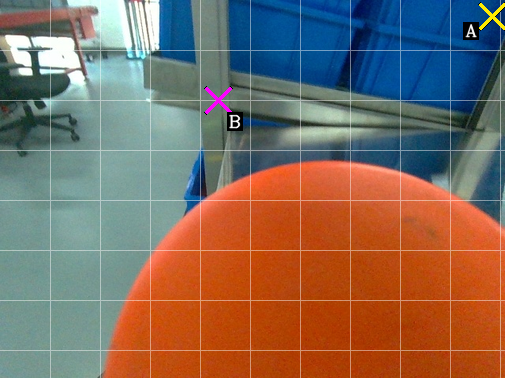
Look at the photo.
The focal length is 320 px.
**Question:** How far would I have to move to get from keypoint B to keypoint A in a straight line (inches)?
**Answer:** 23.8

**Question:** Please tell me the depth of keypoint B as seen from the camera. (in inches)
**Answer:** 26.8

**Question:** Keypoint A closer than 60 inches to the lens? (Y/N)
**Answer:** Y.

